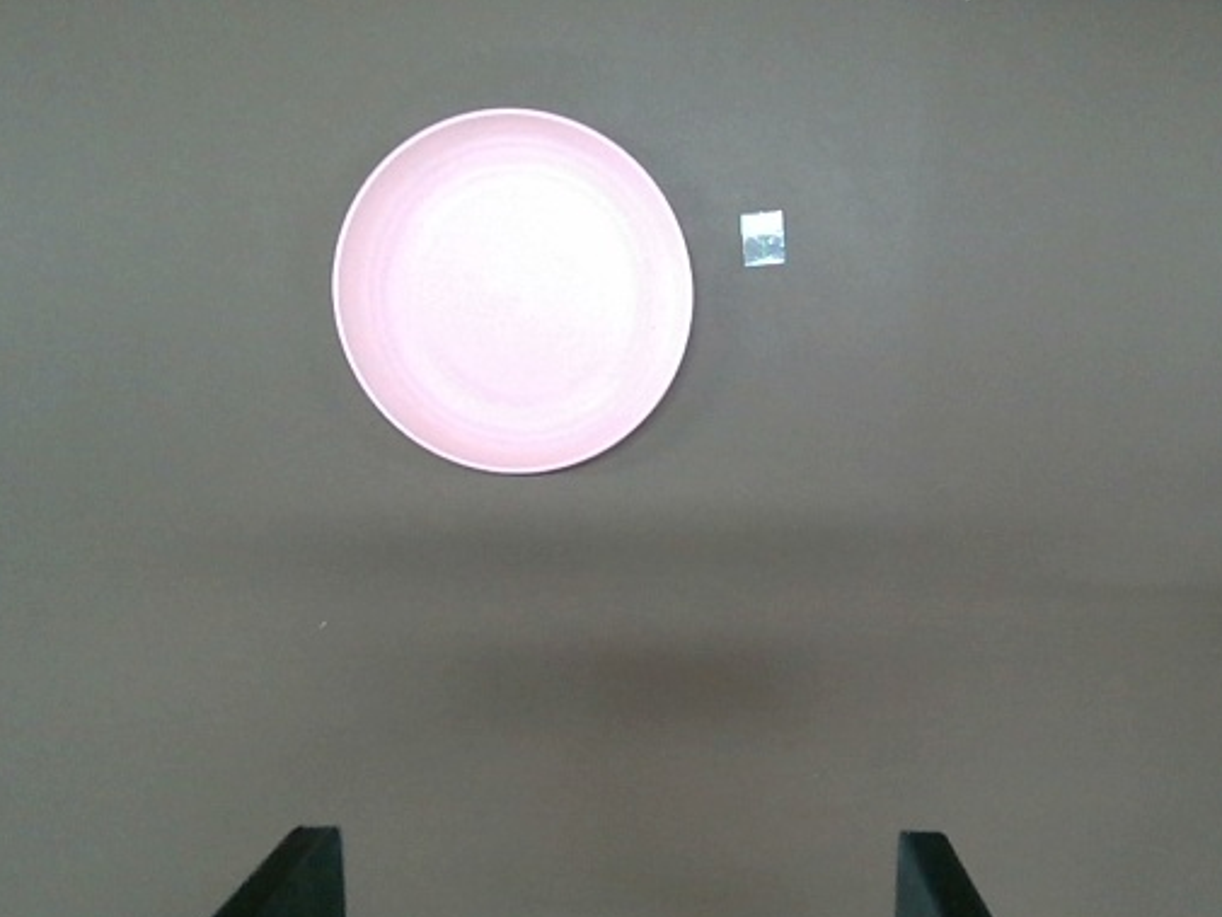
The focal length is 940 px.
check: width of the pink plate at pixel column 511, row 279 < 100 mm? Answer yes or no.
no
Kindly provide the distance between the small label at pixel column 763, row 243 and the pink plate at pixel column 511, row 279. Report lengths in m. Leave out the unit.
0.146
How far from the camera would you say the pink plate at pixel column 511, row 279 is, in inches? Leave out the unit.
21.1
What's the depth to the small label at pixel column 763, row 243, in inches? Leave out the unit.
21.4
